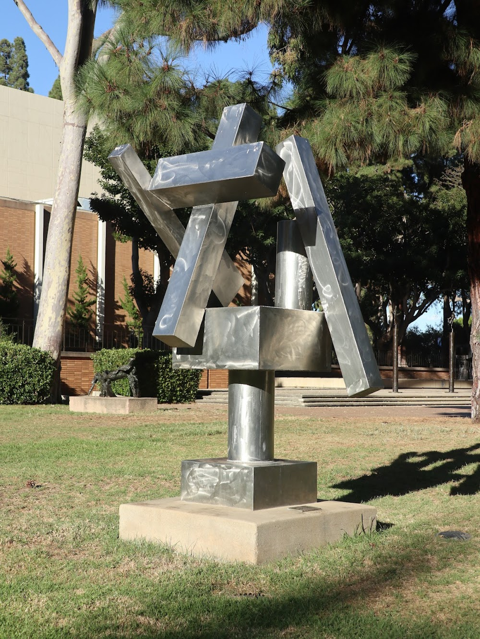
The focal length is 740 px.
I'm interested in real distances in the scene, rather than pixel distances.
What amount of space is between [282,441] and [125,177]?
586 cm

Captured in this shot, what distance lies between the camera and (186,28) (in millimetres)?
9523

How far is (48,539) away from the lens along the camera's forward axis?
477 centimetres

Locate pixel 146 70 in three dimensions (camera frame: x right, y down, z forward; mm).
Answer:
(-1330, -3545, 10500)

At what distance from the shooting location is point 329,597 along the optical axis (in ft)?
11.8

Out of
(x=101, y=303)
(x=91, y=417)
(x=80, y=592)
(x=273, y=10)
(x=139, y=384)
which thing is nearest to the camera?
(x=80, y=592)

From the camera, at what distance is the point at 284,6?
9070 mm

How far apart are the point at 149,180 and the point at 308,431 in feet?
24.0

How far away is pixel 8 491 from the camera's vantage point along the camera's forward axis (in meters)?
6.36

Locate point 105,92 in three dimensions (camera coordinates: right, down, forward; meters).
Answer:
(-1.94, -3.28, 10.65)

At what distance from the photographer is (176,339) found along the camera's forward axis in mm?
4473

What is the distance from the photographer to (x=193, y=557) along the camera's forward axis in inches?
167

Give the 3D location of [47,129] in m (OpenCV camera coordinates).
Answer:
(-9.18, -9.09, 35.19)

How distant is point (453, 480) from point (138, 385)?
1030 centimetres

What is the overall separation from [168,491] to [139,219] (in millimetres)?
17672

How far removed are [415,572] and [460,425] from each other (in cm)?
880

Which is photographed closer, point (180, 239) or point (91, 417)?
point (180, 239)

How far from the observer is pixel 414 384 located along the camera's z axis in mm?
31578

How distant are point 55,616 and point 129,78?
341 inches

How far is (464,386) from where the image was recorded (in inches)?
1309

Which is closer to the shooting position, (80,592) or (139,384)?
(80,592)

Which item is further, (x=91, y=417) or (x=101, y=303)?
(x=101, y=303)

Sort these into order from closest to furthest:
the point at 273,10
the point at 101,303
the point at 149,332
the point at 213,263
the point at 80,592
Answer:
the point at 80,592
the point at 213,263
the point at 273,10
the point at 149,332
the point at 101,303
